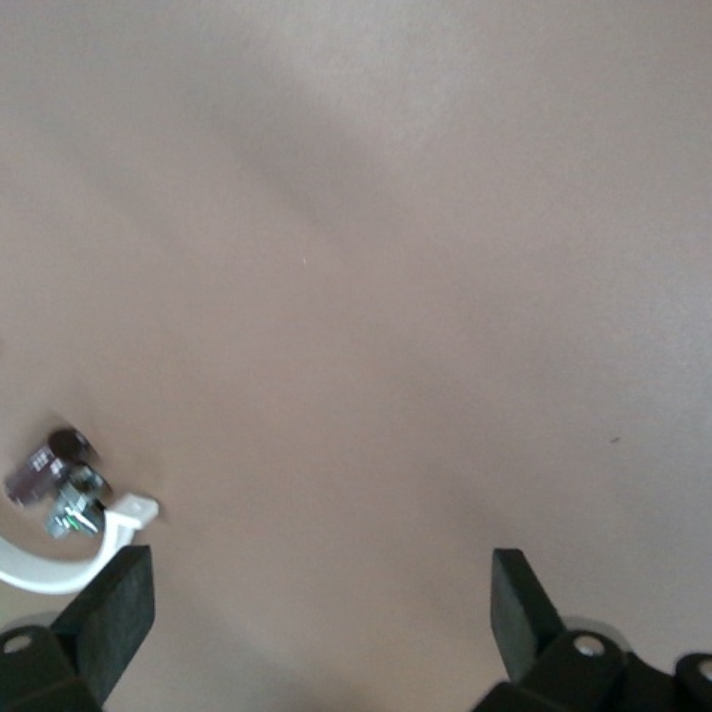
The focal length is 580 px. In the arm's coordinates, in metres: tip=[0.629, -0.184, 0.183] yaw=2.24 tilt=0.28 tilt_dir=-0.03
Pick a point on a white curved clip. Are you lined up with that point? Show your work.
White curved clip: at (37, 574)
Going straight down, the gripper lands at: (398, 374)
Gap right in the image ≈ -0.276 m
Gap up in the image ≈ -0.175 m
Image right, in the arm's axes = (cos(yaw), sin(yaw)) = (cos(2.24), sin(2.24)) = (-0.620, 0.784)
Image up, in the arm's axes = (-sin(yaw), cos(yaw)) = (-0.784, -0.620)
Move = gap right * image right + gap up * image up = -0.276 * (-0.620, 0.784) + (-0.175) * (-0.784, -0.620) = (0.308, -0.108) m
Target = tip + move = (0.629, -0.184) + (0.308, -0.108) = (0.937, -0.292) m
Distance to move = sqrt(0.308^2 + (-0.108)^2) = 0.326 m
Lined up (within 0.02 m)? 0.326 >= 0.02, so no
